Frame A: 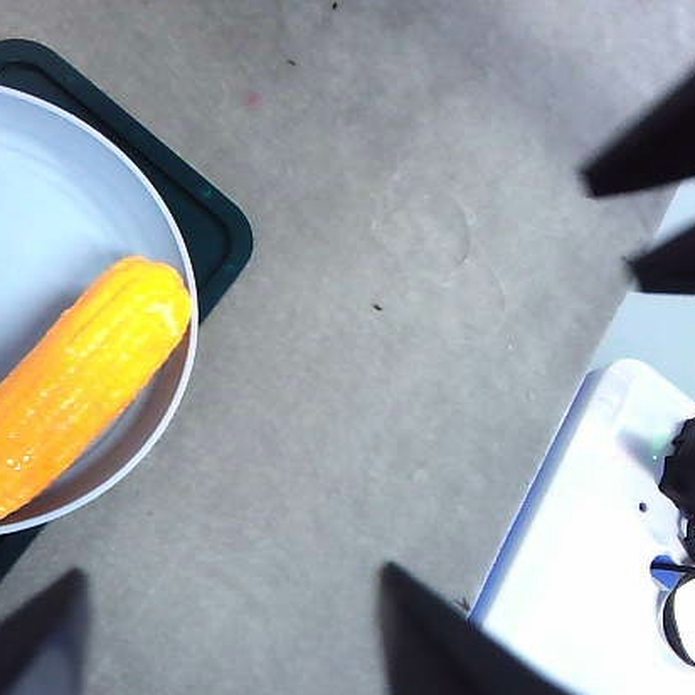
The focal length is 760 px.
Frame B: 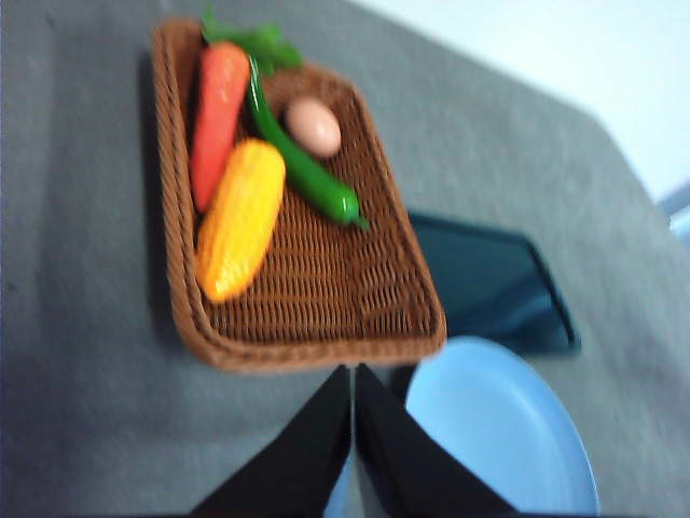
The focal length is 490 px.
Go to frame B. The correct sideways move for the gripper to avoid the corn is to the right.
